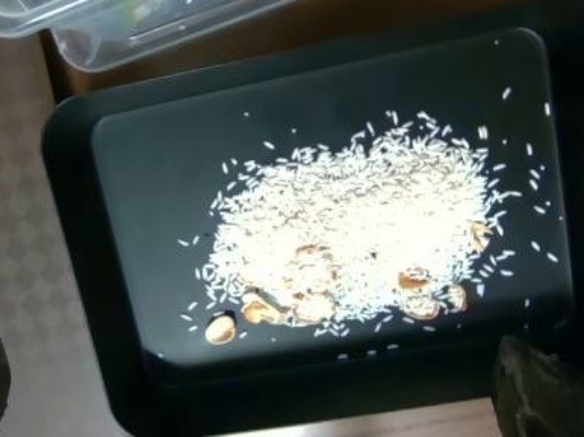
I need to center on the black tray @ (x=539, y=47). Shift left or right?
Answer:
right
Is the black tray still farther away than 20 in along the line the tool tip is pointing?
Answer:
no
